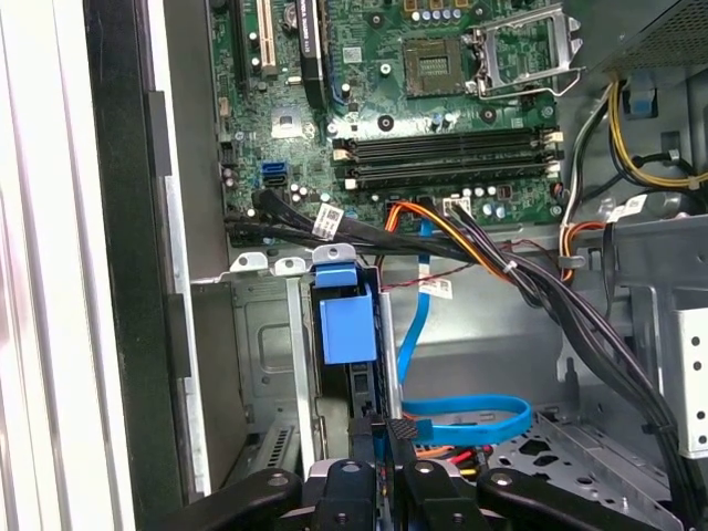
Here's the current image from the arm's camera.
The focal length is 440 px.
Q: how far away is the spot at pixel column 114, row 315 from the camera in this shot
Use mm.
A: 159 mm from the camera.
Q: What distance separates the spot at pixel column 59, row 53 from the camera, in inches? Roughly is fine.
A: About 13 in.
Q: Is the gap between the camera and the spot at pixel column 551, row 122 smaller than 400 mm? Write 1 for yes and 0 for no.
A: 1
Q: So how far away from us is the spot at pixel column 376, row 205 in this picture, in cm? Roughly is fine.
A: The camera is 32 cm from the spot at pixel column 376, row 205.
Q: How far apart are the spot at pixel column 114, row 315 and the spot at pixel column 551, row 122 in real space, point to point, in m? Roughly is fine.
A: Around 0.31 m, point to point.
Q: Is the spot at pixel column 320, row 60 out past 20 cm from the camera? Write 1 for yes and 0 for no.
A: 1
